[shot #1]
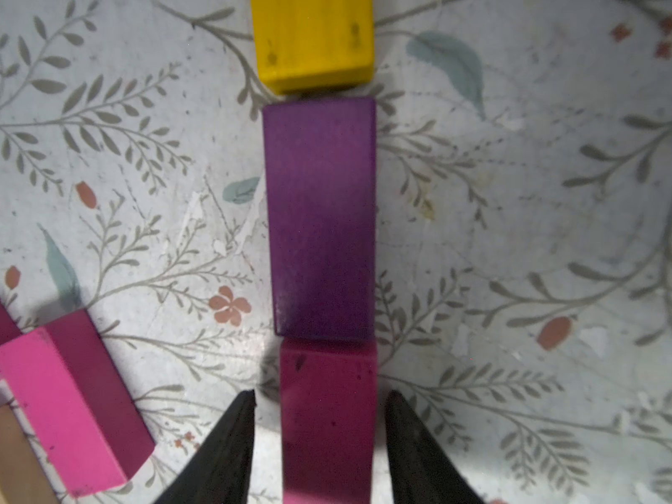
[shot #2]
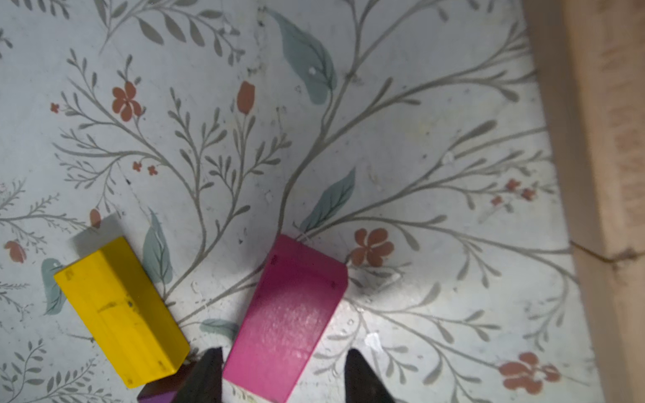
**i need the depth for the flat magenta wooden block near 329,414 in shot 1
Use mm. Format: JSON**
{"estimate_mm": 83}

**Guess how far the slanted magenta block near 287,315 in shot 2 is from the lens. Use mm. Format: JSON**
{"estimate_mm": 101}

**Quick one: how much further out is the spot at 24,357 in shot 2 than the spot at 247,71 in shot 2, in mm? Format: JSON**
{"estimate_mm": 40}

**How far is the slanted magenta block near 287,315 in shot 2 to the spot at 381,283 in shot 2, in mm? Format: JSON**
{"estimate_mm": 38}

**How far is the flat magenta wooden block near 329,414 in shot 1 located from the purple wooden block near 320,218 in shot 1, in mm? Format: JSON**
{"estimate_mm": 53}

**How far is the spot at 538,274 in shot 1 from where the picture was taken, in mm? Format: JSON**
{"estimate_mm": 84}

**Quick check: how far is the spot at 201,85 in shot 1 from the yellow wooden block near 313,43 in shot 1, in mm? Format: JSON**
{"estimate_mm": 41}

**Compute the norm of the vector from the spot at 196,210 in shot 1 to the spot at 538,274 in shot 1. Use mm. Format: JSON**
{"estimate_mm": 106}

